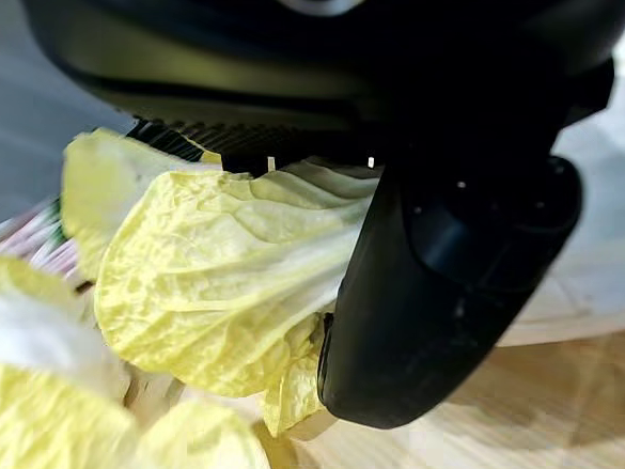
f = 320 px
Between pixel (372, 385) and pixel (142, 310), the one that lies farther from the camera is pixel (142, 310).
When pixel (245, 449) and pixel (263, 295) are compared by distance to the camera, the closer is pixel (263, 295).
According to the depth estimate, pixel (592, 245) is 105 millimeters from the camera.
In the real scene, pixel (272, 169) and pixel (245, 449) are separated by 122 millimeters, point to point.
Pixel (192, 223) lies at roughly 102 millimeters from the camera.
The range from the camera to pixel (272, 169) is 96 millimeters.
